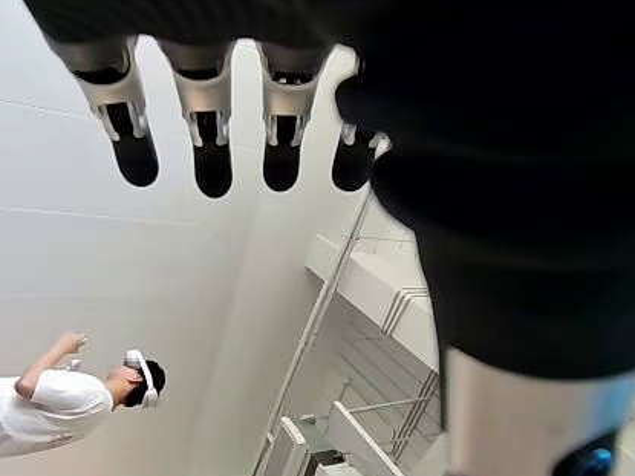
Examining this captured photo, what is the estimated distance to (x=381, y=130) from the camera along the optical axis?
0.058 metres

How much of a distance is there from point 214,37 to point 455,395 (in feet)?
0.230

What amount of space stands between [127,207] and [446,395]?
2.380 metres

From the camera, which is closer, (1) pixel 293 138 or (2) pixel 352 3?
(2) pixel 352 3

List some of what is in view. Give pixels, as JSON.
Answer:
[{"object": "person", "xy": [9, 415]}]

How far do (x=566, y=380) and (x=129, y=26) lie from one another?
0.084 m

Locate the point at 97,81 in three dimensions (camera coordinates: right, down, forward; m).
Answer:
(-0.055, -0.039, 0.117)

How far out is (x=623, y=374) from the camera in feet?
0.213

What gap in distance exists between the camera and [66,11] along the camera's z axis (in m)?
0.074

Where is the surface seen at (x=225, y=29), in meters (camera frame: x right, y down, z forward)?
(-0.015, -0.034, 0.079)

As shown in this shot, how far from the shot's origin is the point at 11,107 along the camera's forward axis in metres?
1.873

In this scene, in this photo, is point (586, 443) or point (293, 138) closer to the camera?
point (586, 443)

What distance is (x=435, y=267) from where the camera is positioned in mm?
64

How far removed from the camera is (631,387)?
0.069 m

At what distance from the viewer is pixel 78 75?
0.374 feet

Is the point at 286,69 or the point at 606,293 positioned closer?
the point at 606,293

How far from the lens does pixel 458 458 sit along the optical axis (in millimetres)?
80
